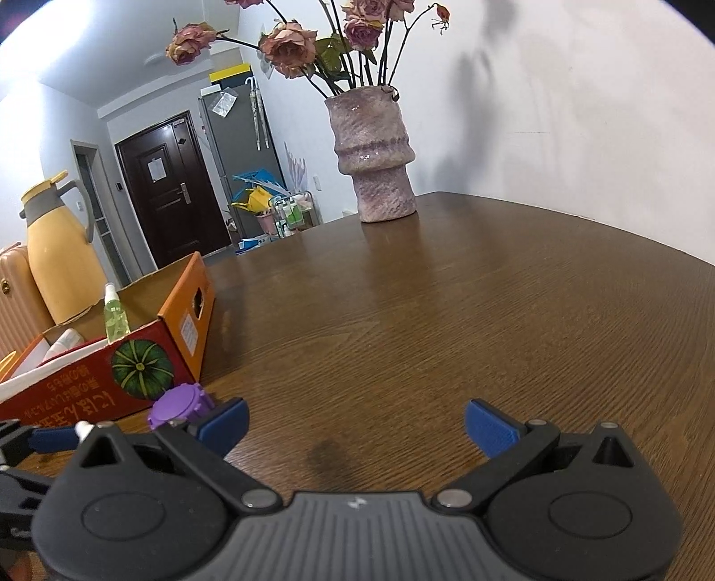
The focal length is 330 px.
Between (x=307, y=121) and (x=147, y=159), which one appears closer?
(x=307, y=121)

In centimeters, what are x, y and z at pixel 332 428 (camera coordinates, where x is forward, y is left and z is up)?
(19.0, 1.5, -6.3)

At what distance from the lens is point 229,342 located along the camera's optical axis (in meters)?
0.315

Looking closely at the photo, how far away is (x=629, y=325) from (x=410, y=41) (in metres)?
0.726

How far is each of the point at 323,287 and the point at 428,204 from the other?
1.156 ft

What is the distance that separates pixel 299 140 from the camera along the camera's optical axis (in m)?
1.810

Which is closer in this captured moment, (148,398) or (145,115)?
(148,398)

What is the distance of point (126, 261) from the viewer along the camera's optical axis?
344.1 centimetres

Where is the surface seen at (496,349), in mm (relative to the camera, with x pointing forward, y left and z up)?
(213, -94, -18)

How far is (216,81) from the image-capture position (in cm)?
228.3

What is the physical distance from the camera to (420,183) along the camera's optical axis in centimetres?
81.1

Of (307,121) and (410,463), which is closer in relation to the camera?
(410,463)

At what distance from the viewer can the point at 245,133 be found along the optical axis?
8.217 feet

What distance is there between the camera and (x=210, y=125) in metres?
2.362

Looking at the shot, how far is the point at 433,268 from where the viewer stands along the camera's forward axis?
0.349 m

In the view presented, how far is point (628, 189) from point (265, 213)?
2.566 m

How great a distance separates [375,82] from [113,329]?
551 millimetres

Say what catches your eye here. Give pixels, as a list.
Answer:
- yellow thermos jug [60, 250]
